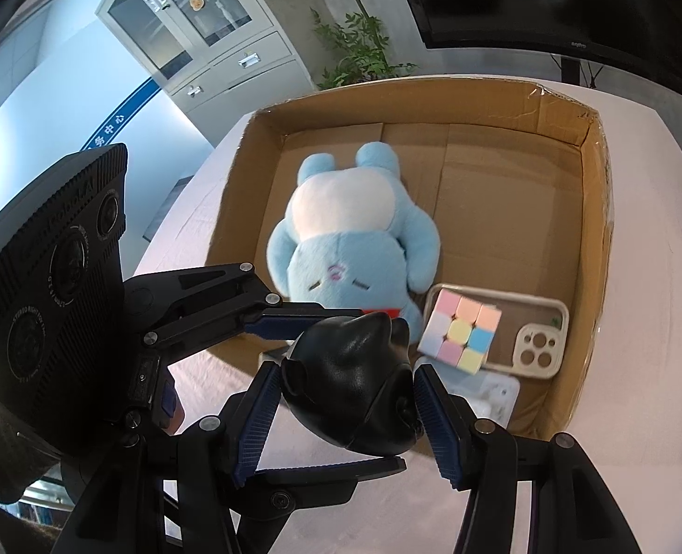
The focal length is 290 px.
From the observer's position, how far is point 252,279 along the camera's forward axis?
14.4cm

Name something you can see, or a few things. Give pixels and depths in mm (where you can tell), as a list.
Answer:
- pastel cube (459,336): 214 mm
- blue plush (353,240): 242 mm
- open cardboard box (599,211)
- beige phone case (537,348): 223 mm
- white charger block (498,388): 216 mm

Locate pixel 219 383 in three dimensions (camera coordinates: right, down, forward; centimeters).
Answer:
(-18.5, 16.0, 39.1)

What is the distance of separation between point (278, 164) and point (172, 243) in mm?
425

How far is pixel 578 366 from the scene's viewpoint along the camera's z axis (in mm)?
159

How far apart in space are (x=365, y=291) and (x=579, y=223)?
23.4 centimetres

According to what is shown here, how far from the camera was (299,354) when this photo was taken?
101 millimetres

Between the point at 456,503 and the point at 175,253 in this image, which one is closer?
the point at 456,503

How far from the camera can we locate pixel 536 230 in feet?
0.79

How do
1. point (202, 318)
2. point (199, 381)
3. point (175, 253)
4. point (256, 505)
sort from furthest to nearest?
point (175, 253)
point (199, 381)
point (202, 318)
point (256, 505)

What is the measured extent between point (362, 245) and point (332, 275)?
0.04 metres

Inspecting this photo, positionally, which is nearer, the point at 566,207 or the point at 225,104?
the point at 566,207

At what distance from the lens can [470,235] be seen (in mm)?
273

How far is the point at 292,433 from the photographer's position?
1.028 ft

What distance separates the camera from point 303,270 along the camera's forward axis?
0.847 feet

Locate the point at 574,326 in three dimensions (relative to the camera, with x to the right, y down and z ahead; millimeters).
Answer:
(211, 41, 196)

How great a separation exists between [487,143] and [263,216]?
0.32 m

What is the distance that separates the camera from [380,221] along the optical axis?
9.80 inches
